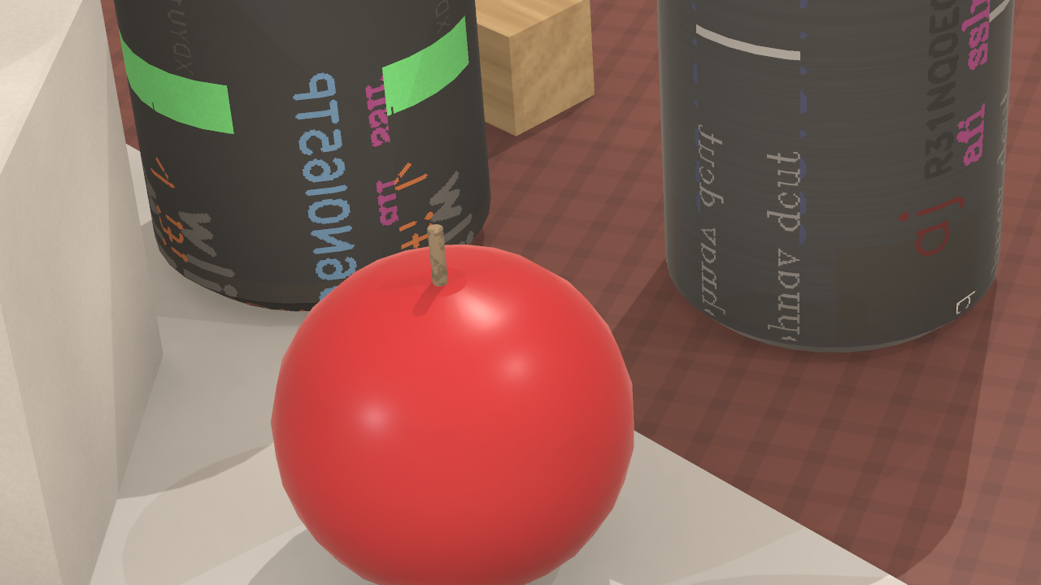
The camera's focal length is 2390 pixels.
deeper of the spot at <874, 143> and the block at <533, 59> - The block at <533, 59>.
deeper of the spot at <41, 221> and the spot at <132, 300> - The spot at <132, 300>.
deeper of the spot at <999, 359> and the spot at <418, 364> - The spot at <999, 359>.
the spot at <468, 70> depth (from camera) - 467 millimetres.
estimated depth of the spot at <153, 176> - 473 millimetres.
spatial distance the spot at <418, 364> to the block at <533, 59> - 170 millimetres.
